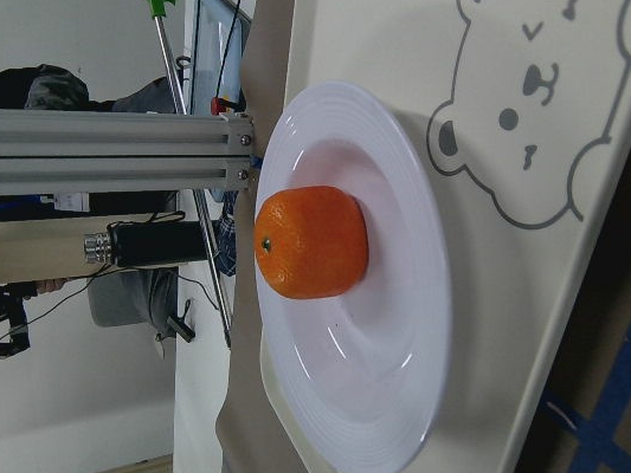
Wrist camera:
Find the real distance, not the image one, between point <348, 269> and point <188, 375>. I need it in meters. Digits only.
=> 1.088
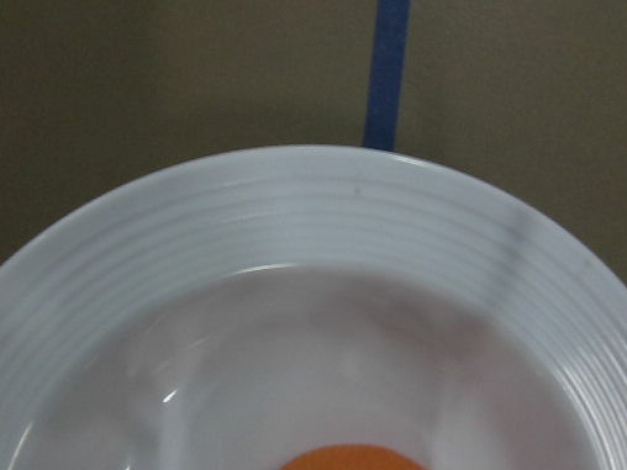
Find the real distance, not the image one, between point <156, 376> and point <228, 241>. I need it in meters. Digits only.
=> 0.045
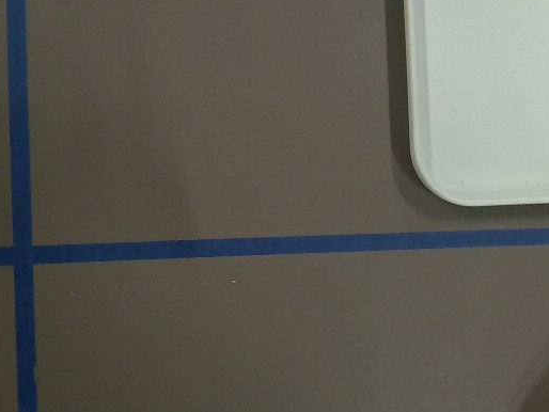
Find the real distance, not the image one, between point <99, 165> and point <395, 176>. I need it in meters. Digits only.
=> 0.166
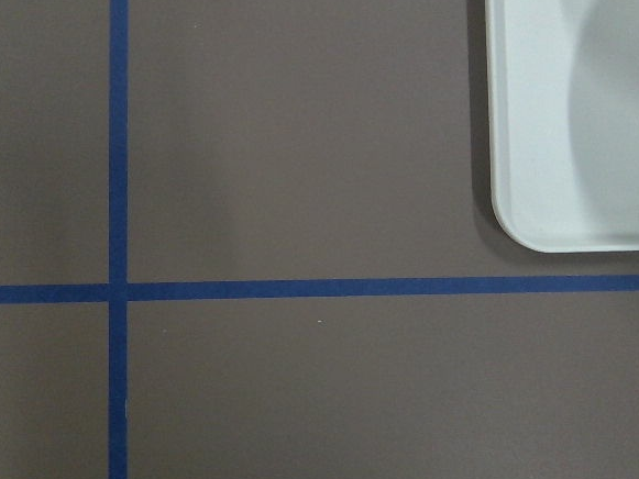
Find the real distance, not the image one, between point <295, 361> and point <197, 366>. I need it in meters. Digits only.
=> 0.055
